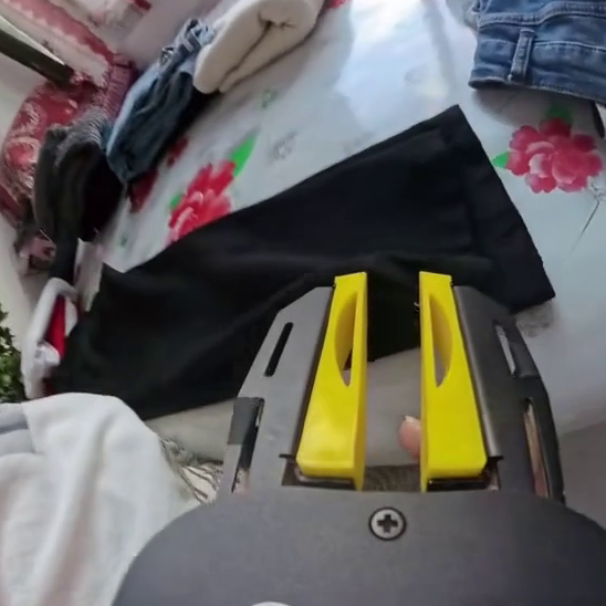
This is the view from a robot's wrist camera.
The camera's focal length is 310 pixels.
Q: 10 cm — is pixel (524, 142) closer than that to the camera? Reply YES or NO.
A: NO.
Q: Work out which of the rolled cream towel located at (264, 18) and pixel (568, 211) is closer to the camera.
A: Pixel (568, 211).
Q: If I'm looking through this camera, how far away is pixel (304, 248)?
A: About 31.1 cm.
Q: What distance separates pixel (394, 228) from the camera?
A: About 25.6 cm.
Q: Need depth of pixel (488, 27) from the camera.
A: About 18.5 cm.
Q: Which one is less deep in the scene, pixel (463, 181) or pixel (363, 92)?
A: Pixel (463, 181).
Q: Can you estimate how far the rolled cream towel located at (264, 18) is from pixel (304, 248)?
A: About 43.3 cm.
